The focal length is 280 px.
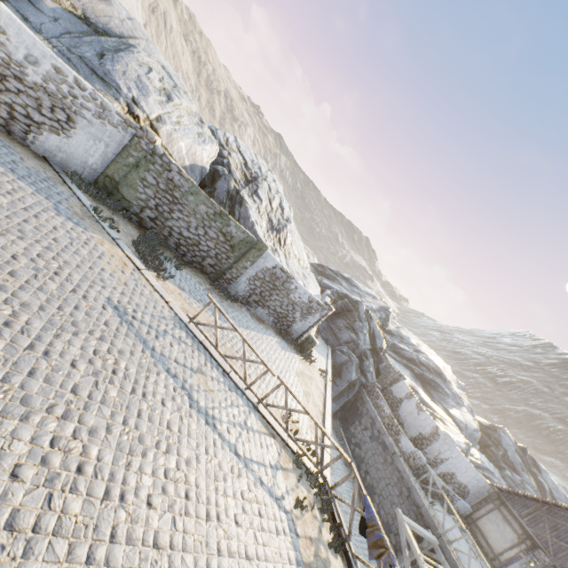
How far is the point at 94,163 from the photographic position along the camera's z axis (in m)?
10.7

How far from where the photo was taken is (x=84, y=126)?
9898 mm

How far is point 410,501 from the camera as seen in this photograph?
52.4 feet

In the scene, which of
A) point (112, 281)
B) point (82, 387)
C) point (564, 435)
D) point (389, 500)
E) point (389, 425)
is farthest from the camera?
point (564, 435)

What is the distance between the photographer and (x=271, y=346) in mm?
14086

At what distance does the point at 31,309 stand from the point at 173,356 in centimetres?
332

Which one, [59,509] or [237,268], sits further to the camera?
[237,268]

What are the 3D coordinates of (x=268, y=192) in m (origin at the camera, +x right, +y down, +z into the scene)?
(-1.23, -7.30, 22.58)

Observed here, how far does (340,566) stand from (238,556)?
3555 mm

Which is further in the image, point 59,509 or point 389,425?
point 389,425

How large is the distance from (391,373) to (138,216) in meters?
22.4

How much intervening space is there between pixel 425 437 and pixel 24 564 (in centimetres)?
2104

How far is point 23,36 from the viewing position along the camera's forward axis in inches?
321

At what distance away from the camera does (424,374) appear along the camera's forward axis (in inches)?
1247

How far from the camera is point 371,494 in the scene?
56.7 ft

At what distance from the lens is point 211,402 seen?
771cm

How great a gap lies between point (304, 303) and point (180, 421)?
10582mm

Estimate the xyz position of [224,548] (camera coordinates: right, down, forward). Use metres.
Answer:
(-1.07, 4.82, 5.17)

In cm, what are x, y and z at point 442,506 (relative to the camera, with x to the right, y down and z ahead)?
(979, 1374, 1755)

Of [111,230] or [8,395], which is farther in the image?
[111,230]

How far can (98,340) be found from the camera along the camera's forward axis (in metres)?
6.25

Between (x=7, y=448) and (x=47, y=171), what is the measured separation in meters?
9.23

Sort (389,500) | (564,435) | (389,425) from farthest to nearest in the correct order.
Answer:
(564,435) > (389,425) > (389,500)
